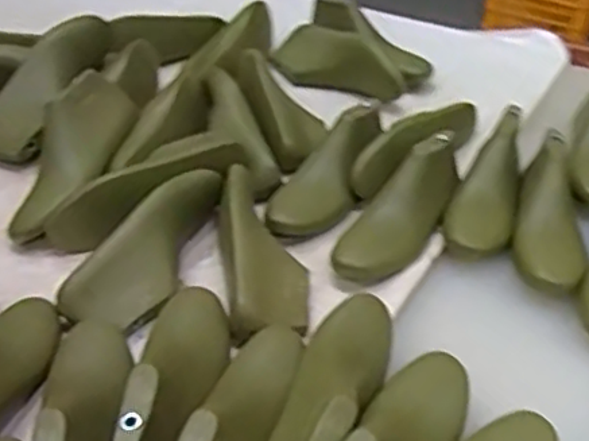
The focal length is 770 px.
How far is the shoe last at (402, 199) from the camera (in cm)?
90.5
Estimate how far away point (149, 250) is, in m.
0.804
